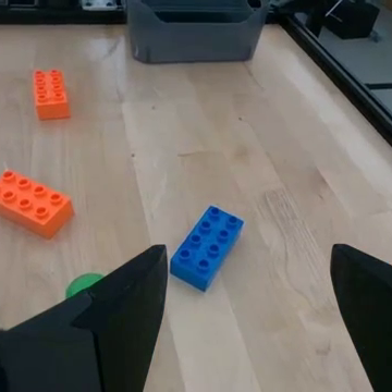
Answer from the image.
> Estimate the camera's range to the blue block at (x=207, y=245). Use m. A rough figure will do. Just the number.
0.27
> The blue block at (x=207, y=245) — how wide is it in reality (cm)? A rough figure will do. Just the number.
3
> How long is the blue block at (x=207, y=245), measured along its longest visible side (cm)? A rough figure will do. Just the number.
6
